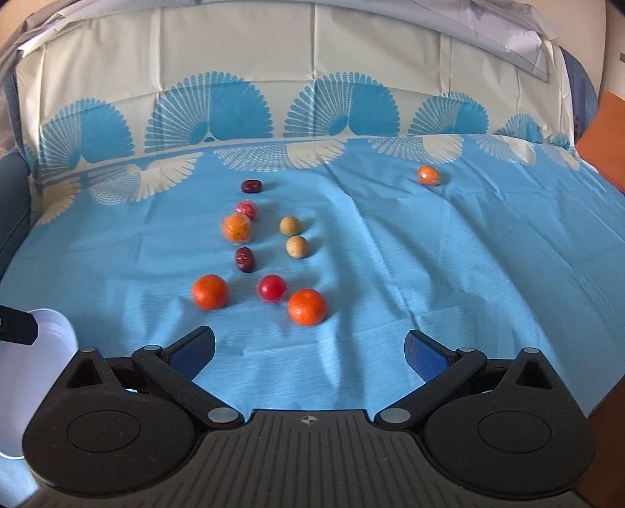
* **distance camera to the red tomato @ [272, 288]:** 11.3 inches
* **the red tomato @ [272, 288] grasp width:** 1.1 inches
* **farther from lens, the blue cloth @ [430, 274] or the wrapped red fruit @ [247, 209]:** the wrapped red fruit
